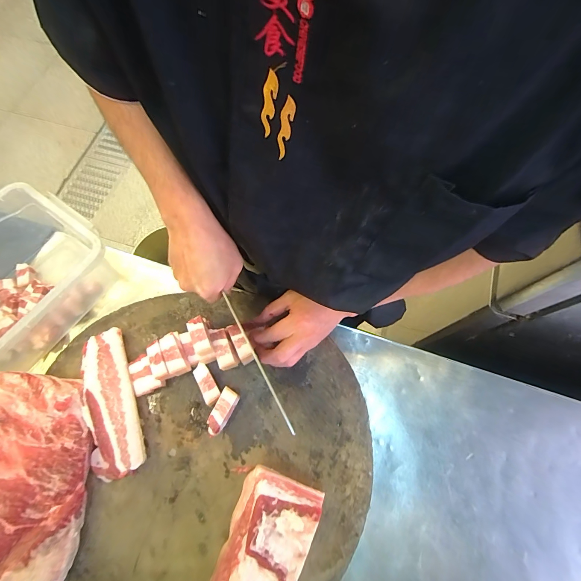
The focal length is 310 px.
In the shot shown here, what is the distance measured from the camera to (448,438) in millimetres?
467

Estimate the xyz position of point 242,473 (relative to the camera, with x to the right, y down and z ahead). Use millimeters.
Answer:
(-62, 233, 391)

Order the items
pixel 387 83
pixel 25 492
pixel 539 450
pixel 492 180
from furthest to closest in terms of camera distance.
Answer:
1. pixel 539 450
2. pixel 25 492
3. pixel 492 180
4. pixel 387 83

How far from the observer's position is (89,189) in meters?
1.670

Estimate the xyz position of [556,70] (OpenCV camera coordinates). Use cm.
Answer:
(13.6, -11.2, 15.6)

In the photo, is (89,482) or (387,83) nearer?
(387,83)

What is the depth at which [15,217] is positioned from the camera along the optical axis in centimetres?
53.8

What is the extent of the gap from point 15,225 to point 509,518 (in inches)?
36.14

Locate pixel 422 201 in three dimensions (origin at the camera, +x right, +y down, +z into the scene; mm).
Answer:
(103, -70, 240)

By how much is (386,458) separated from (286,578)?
0.216 metres

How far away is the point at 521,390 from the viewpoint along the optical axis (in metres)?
0.498

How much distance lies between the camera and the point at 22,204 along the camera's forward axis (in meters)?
0.540

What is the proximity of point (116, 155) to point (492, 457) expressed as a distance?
6.821 feet

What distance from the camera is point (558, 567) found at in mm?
416

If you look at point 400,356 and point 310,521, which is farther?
point 400,356

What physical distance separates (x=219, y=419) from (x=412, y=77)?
0.396 m

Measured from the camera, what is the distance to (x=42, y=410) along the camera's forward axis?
0.369m

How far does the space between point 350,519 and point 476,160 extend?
404mm

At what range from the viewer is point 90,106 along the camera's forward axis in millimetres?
2021

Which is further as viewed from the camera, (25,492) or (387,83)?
(25,492)

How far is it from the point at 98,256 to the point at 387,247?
43.5cm

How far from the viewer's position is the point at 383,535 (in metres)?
0.434

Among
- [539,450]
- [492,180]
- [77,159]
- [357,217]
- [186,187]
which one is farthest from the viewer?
[77,159]
